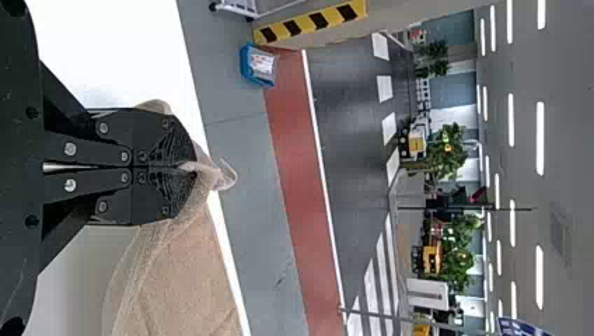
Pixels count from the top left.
Locate the towel and estimate the distance from the camera (metres).

(189, 279), 0.47 metres

